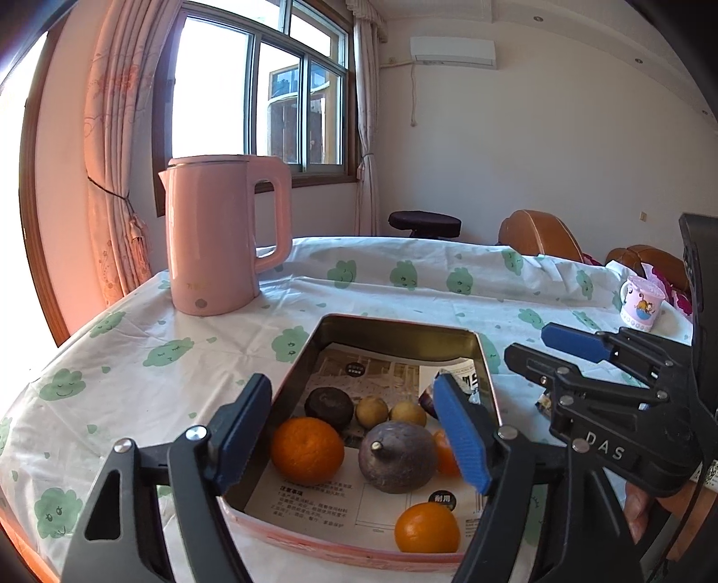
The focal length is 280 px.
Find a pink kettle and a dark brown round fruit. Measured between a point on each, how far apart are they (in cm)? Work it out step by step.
Pink kettle: at (215, 264), depth: about 32.2 cm
Dark brown round fruit: at (327, 403), depth: about 18.7 cm
Offset across the image: about 20.2 cm
Depth offset = 32.2 - 18.7 = 13.5 cm
Straight-line distance = sqrt(offset across the image^2 + depth offset^2) = sqrt(20.2^2 + 13.5^2) = 24.3 cm
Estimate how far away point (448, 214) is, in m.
2.306
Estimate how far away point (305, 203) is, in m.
1.658
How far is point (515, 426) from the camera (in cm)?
18.5
